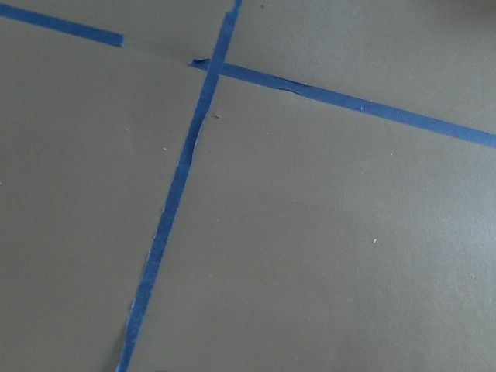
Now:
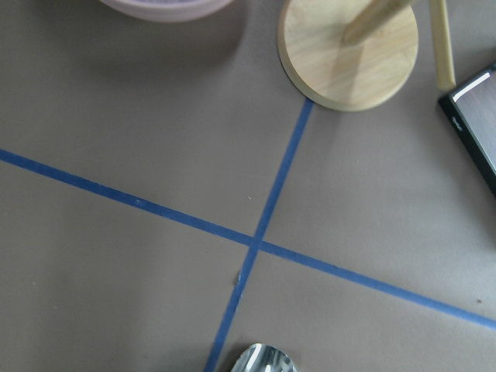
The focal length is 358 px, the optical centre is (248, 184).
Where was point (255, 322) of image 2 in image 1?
out of view
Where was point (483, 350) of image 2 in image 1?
out of view
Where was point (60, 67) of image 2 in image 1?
out of view
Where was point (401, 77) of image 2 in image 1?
out of view
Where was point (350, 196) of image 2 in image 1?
out of view
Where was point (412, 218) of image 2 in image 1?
out of view
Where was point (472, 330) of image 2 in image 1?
out of view
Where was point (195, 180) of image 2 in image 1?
out of view
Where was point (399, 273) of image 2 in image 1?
out of view
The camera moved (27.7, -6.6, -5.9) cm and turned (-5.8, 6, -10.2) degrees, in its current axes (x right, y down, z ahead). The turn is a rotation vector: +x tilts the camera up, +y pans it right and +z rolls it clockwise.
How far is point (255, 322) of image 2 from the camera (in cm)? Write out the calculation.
Match in image 1: out of view, so can't triangulate
Depth ≈ 36.9 cm
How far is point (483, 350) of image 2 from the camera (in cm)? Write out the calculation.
Match in image 1: out of view, so can't triangulate
Depth ≈ 40.8 cm
